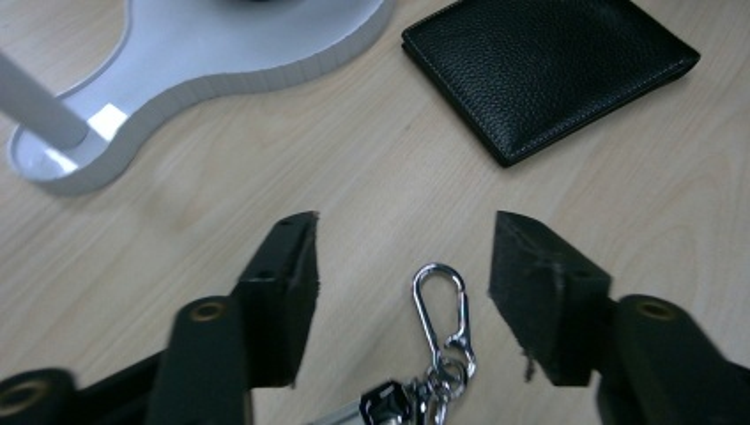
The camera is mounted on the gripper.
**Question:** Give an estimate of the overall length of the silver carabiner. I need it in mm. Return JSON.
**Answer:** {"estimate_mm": 50}

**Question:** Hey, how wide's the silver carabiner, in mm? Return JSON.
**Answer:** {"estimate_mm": 16}

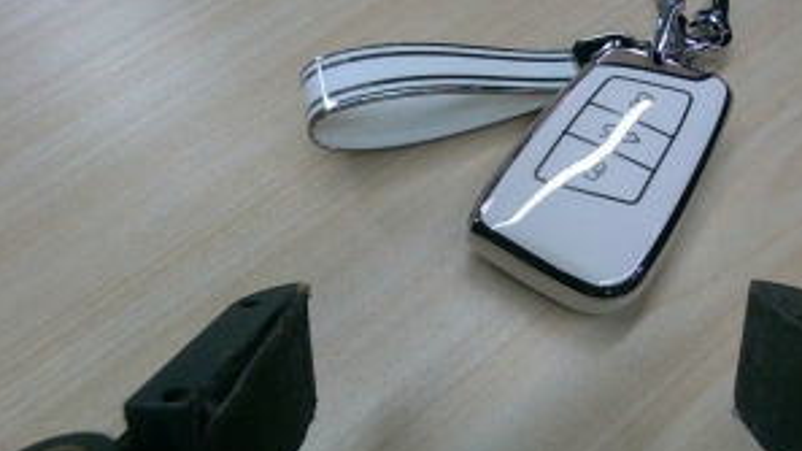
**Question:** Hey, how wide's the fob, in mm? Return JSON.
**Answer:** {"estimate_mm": 38}

